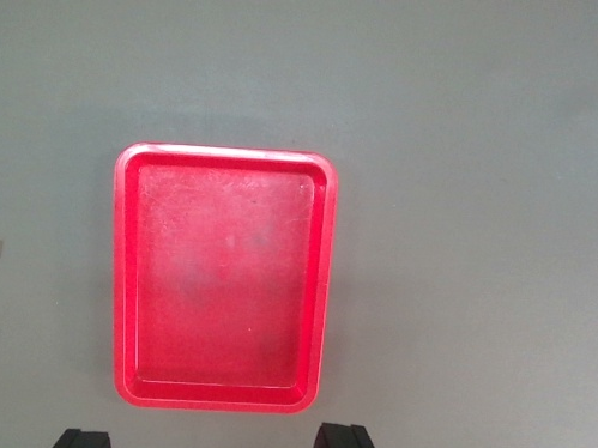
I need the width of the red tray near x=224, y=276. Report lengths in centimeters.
26.5 cm

